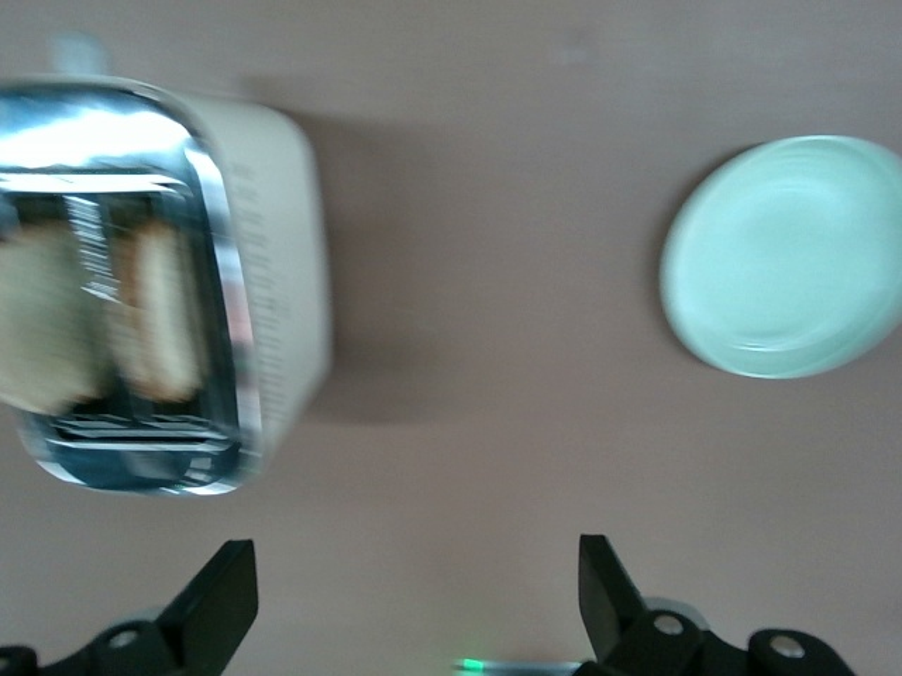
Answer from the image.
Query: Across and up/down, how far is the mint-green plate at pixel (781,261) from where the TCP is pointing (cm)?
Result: right 28.5 cm and up 10.6 cm
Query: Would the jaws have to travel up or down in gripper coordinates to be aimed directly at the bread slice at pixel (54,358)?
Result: up
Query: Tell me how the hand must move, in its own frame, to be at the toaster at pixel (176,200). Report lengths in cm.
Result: left 13.9 cm, up 12.7 cm and forward 13.8 cm
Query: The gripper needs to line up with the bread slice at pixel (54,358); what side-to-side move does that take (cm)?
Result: left 22.2 cm
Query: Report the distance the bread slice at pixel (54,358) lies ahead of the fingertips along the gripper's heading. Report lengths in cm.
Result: 15.2 cm
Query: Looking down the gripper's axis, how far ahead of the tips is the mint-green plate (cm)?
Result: 30.5 cm
